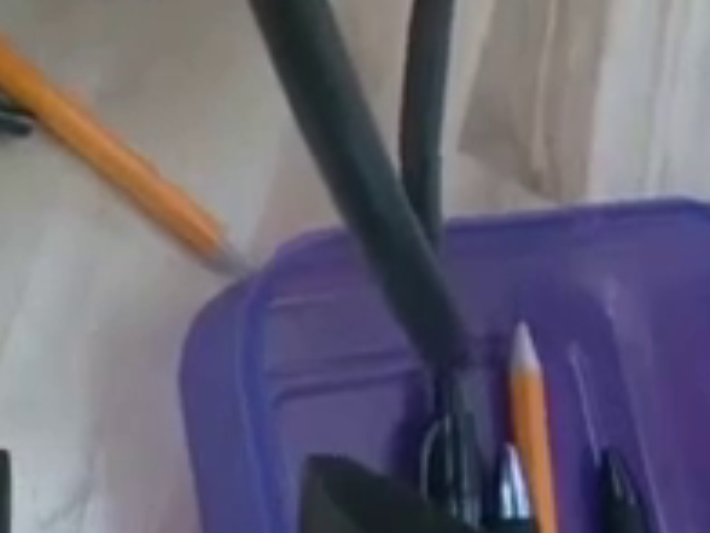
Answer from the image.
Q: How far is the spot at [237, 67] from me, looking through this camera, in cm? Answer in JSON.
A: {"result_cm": 26.7}
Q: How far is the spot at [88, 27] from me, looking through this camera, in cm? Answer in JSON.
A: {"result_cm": 24.7}
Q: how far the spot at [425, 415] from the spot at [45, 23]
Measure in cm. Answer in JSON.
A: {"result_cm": 12.0}
